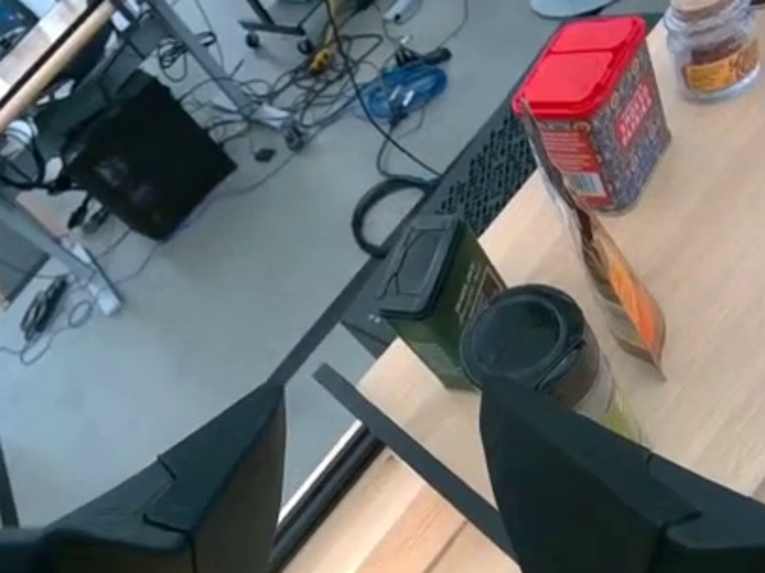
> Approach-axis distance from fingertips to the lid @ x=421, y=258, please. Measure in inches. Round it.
Looks like 7 in.
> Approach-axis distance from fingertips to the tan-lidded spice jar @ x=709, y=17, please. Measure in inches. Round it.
Looks like 10 in.
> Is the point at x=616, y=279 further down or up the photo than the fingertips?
The point at x=616, y=279 is further up in the photo.
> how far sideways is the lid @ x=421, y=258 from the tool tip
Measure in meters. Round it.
0.03 m right or so.
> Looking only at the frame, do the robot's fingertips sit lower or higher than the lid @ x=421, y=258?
The robot's fingertips are lower in the frame.
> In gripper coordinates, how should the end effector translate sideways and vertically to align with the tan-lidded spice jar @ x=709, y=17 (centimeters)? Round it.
Go 18 cm right and 9 cm up.
